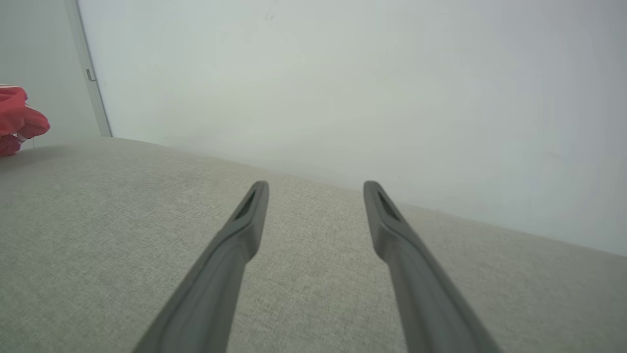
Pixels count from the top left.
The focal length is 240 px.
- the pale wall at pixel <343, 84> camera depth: 47.3 cm
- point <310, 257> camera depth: 21.0 cm
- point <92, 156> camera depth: 38.5 cm
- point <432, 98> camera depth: 42.5 cm
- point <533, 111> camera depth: 37.5 cm
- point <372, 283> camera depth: 18.8 cm
